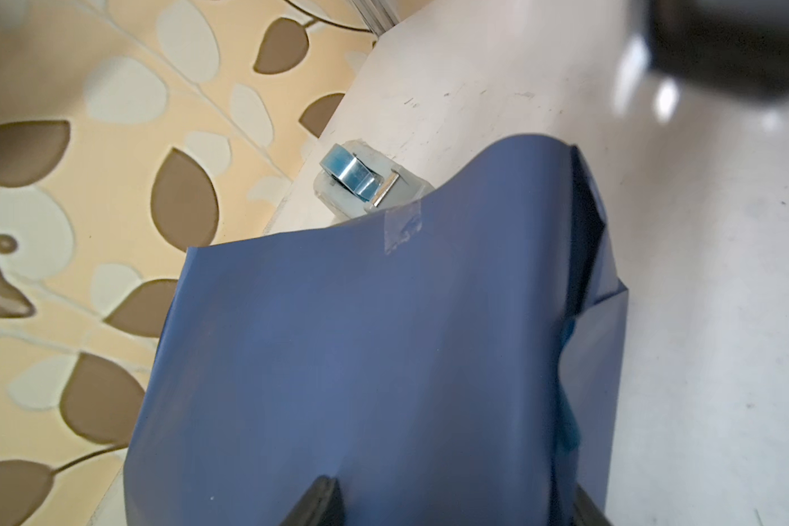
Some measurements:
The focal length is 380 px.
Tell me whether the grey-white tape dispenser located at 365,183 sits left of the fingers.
Yes
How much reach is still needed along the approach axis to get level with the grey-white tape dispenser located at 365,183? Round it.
0.22 metres
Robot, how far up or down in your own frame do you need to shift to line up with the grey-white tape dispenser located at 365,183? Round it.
0.03 metres up
